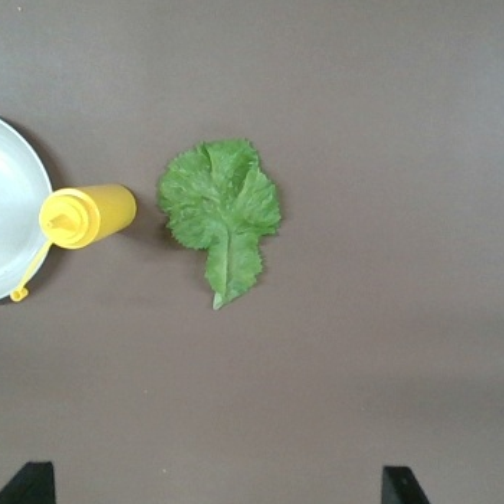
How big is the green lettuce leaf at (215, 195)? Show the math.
True size ≈ 14.1 cm
Edge pixels: (190, 150), (259, 273)
Size in the image = √((259 − 190)² + (273 − 150)²) = 141 px
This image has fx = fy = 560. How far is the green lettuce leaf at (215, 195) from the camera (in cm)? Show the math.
Distance = focal length × true size ÷ size in the image = 560 × 14.1 ÷ 141 = 56.0 cm
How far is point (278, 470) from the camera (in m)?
0.623
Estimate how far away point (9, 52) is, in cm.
54.5
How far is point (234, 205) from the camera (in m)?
0.552
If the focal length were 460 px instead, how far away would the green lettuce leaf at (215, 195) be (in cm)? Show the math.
Distance = focal length × true size ÷ size in the image = 460 × 14.1 ÷ 141 = 46.0 cm
